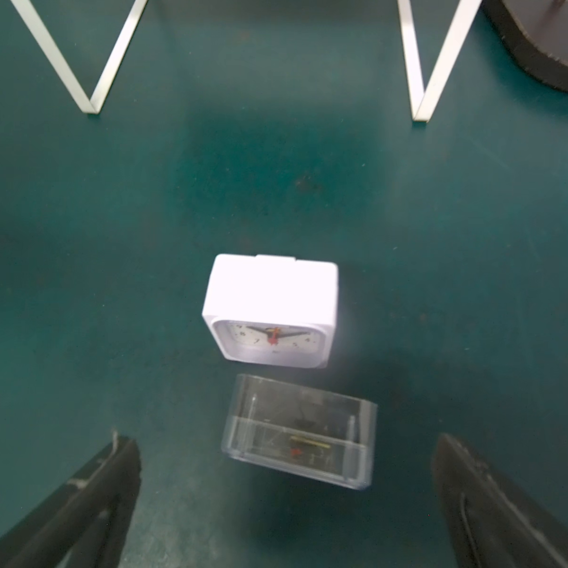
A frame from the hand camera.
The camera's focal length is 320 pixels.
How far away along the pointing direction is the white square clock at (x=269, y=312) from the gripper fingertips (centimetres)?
~6.0 centimetres
